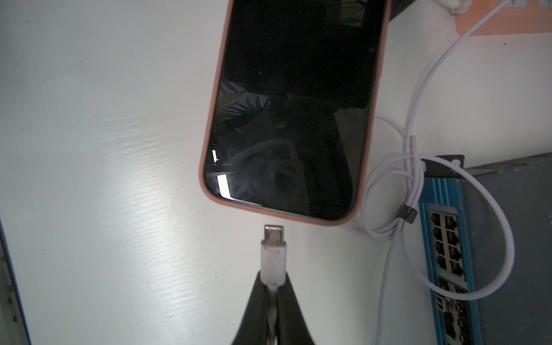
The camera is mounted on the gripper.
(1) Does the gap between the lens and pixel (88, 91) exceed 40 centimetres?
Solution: No
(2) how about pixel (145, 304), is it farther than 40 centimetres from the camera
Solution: No
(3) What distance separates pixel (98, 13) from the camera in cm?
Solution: Approx. 16.6 centimetres
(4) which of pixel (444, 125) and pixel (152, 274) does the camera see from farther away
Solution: Pixel (444, 125)
